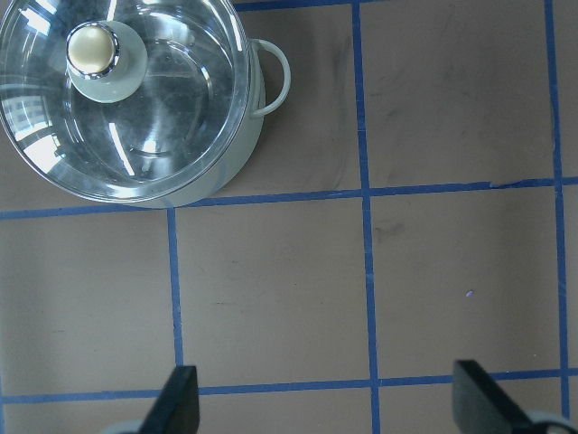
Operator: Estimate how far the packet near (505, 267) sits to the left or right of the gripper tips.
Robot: not in view
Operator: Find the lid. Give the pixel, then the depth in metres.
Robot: (172, 117), 0.452 m
